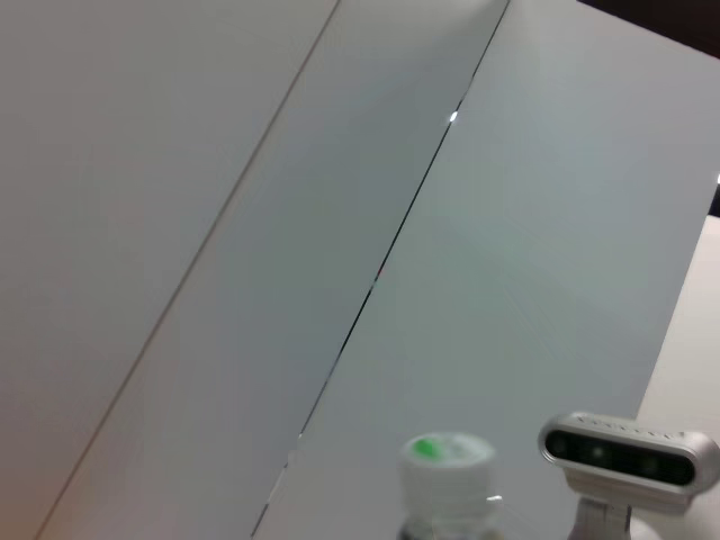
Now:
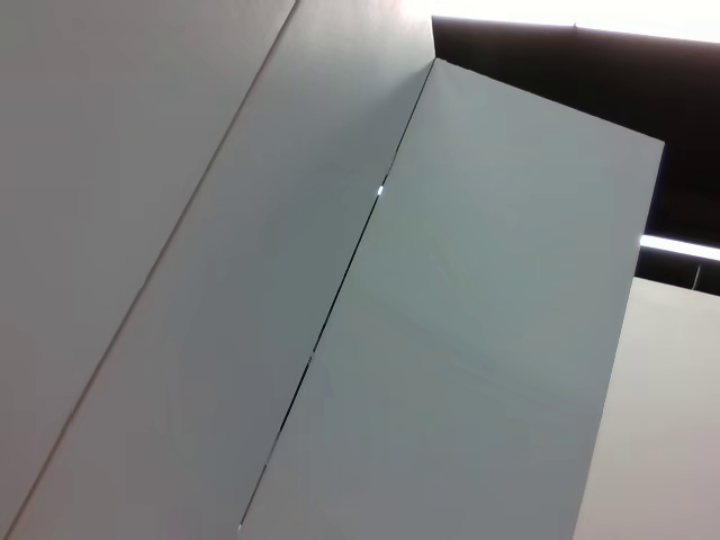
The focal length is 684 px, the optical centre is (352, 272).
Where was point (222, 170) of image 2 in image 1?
[301, 94]
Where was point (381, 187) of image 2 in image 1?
[455, 113]
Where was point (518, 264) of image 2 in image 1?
[587, 202]
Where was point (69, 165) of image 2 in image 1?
[165, 85]
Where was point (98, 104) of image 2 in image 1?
[192, 26]
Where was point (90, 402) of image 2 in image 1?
[177, 304]
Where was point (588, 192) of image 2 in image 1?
[668, 131]
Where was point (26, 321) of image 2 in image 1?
[125, 227]
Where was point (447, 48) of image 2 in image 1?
out of view
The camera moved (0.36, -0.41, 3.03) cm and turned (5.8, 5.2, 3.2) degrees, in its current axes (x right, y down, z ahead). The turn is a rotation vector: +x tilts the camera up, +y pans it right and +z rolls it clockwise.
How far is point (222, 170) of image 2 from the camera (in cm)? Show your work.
In image 1: (301, 94)
Lens distortion: small
With the camera's turn undone = (301, 94) rotated by (-5.8, -5.2, -3.2) degrees = (232, 169)
Parallax in x = 232 - 222 = 10 px
Pixels from centre = 232 - 352 = -120 px
Depth = (focal length * move right - pixels from centre * move ahead) / parallax = (684 * 0.36 - (-120) * 3.03) / 10 = (246.24 - (-363.6)) / 10 = 609.84 / 10 = 61.0 cm
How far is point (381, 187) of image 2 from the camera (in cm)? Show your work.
In image 1: (455, 113)
Lens distortion: small
With the camera's turn undone = (455, 113) rotated by (-5.8, -5.2, -3.2) degrees = (384, 182)
Parallax in y = 182 - 187 = -5 px, too small to triangulate
Estimated depth ≈ 103.8 cm
